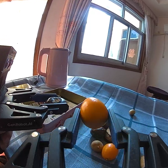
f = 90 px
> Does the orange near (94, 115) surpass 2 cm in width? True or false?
true
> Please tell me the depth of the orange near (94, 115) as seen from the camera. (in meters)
about 0.099 m
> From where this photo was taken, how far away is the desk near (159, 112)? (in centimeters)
about 35.6 cm
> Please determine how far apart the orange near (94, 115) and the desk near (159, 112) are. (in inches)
about 16.8 in
